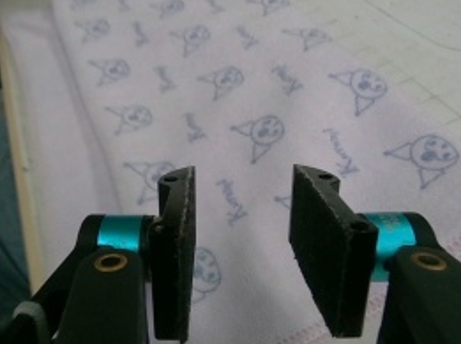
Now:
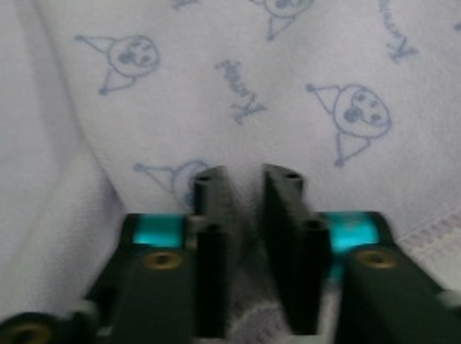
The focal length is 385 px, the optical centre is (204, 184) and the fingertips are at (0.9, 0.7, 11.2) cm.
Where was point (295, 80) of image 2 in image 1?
[268, 194]
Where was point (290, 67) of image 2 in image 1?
[265, 185]
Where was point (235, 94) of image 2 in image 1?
[229, 205]
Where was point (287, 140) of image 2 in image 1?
[261, 237]
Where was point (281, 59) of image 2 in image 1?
[260, 178]
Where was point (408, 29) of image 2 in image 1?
[352, 152]
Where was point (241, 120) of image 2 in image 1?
[232, 224]
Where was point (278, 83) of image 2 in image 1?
[256, 197]
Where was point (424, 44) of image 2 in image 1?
[363, 165]
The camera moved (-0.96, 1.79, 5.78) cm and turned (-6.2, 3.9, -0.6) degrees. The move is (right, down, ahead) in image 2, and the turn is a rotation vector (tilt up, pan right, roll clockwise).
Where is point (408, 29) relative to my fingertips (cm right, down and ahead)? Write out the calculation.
Match in image 1: (352, 152)
Lens distortion: small
With the camera's turn undone = (352, 152) rotated by (6.2, -3.9, 0.6) degrees = (325, 112)
Parallax in x = 325 - 408 = -83 px
Pixels from centre = 325 - 204 = 121 px
Depth = (focal length × move right - pixels from centre × move ahead) / parallax = (385 × (-0.96) - 121 × 5.78) / (-83) = (-369.6 - 699.38) / (-83) = -1068.98 / (-83) = 12.9 cm
Right of the camera = (x - centre x) × depth / focal length = (408 - 204) × 12.9 / 385 = 6.8 cm
Down from the camera = (y - centre y) × depth / focal length = (29 - 184) × 12.9 / 385 = -5.2 cm
From the fingertips = (right, down, depth) - fingertips = (6.8, -5.2, 12.9) - (0.9, 0.7, 11.2) = (5.9, -5.9, 1.7) cm
If I closed now, would that point be between the fingertips? no
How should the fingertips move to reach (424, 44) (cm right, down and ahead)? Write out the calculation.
Match in image 1: (363, 165)
Lens distortion: small
With the camera's turn undone = (363, 165) rotated by (6.2, -3.9, 0.6) degrees = (335, 125)
Parallax in x = 335 - 424 = -89 px
Pixels from centre = 335 - 204 = 131 px
Depth = (focal length × move right - pixels from centre × move ahead) / parallax = (385 × (-0.96) - 131 × 5.78) / (-89) = (-369.6 - 757.18) / (-89) = -1126.78 / (-89) = 12.7 cm
Right of the camera = (x - centre x) × depth / focal length = (424 - 204) × 12.7 / 385 = 7.3 cm
Down from the camera = (y - centre y) × depth / focal length = (44 - 184) × 12.7 / 385 = -4.6 cm
From the fingertips = (right, down, depth) - fingertips = (7.3, -4.6, 12.7) - (0.9, 0.7, 11.2) = (6.4, -5.3, 1.5) cm
If I closed now, would that point be between the fingertips? no
